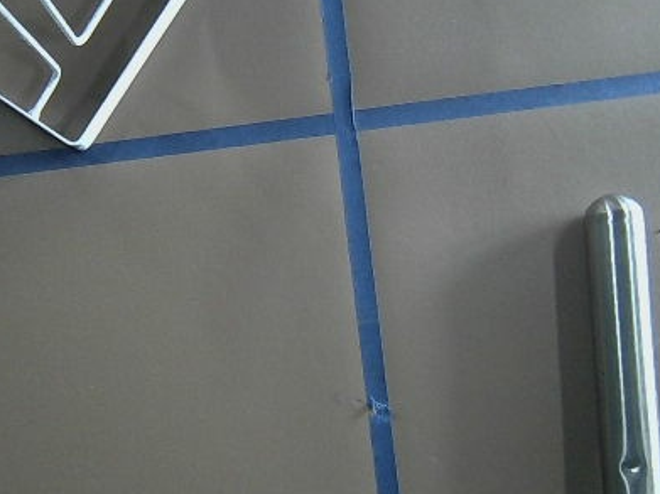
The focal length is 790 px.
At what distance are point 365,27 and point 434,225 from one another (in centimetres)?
9.6

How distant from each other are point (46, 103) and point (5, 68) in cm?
2.5

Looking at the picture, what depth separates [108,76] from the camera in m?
0.360

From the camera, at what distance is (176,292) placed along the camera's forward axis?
1.176 ft

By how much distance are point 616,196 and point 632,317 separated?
5.3cm

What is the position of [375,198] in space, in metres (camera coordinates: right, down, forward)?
(0.021, -0.022, 0.366)

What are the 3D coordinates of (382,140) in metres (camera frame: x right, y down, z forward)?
(0.024, -0.048, 0.367)

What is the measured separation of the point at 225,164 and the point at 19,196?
97 millimetres

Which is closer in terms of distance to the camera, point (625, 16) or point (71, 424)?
point (71, 424)

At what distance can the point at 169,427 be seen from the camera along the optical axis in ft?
1.164

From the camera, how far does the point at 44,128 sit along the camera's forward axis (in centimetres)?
35.3

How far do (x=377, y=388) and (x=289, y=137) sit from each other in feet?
0.402

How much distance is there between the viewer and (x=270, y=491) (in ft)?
1.167

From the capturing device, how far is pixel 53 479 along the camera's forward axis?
35.0cm

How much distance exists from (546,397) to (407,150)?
0.422ft

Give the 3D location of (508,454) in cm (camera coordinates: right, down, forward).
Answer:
(8.1, 9.5, 36.2)

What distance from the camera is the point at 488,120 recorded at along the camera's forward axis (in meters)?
0.370

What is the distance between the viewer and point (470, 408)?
363 millimetres

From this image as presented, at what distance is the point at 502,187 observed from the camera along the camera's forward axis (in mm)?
369
